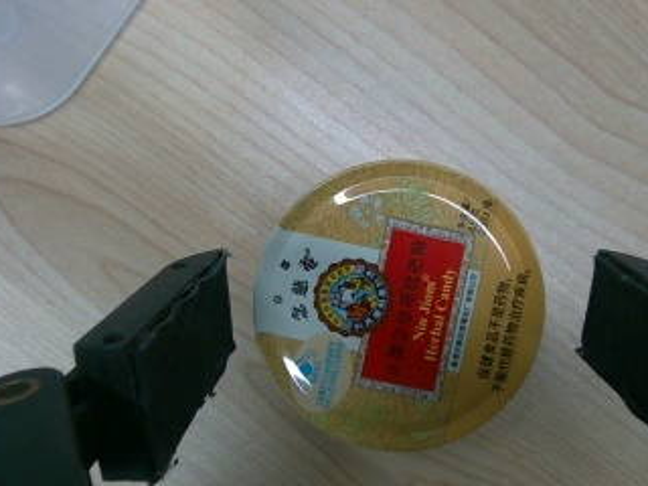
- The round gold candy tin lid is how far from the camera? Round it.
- ~10 cm
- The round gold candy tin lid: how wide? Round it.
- ~7 cm
